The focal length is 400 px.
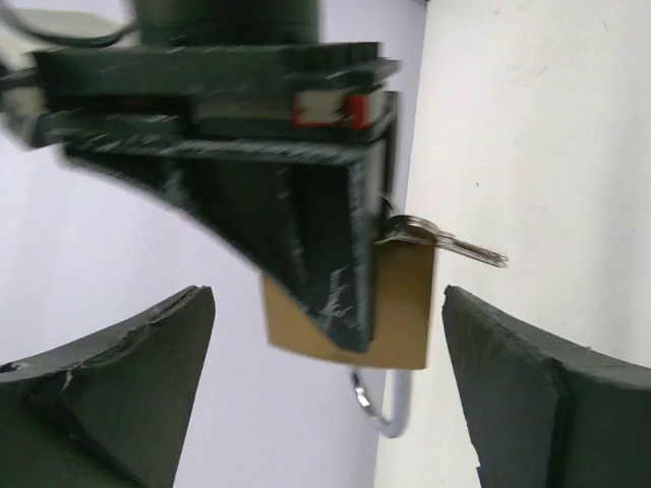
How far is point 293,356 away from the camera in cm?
62.7

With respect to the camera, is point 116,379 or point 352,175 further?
point 352,175

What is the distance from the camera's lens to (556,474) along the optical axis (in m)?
0.075

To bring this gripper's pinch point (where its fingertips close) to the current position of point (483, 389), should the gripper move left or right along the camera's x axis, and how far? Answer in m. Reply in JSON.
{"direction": "right", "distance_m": 0.043}

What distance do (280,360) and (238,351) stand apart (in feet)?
0.217

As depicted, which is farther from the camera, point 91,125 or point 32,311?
point 32,311

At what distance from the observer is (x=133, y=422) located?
0.091 meters

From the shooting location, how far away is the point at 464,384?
0.408 feet

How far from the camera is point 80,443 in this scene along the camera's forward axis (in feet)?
0.238

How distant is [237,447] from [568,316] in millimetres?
491

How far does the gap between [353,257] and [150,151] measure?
68 mm

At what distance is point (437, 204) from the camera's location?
0.569 m

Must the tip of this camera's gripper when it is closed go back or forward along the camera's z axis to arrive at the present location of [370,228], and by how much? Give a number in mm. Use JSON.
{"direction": "back", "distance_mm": 30}

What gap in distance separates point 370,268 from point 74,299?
0.565 meters

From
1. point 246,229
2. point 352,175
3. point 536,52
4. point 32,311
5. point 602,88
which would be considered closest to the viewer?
point 352,175

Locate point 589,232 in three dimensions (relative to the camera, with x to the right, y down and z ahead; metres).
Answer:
(0.219, -0.013, 0.329)

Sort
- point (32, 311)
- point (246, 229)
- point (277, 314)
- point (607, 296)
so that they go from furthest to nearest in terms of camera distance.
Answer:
point (32, 311) → point (607, 296) → point (277, 314) → point (246, 229)

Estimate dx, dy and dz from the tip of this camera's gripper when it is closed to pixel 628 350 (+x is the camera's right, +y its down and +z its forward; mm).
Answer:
(217, 55, 134)

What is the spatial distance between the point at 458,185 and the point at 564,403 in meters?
0.488

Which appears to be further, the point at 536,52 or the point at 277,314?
the point at 536,52

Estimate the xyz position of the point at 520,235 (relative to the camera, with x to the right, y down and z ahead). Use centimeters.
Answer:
(19.8, -1.3, 40.4)

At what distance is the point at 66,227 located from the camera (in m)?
0.560

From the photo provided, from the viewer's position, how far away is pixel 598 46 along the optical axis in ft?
1.148

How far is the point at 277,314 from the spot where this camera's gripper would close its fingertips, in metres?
0.026

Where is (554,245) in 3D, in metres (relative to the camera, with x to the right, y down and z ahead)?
(0.208, -0.002, 0.360)

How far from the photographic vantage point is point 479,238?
468 millimetres
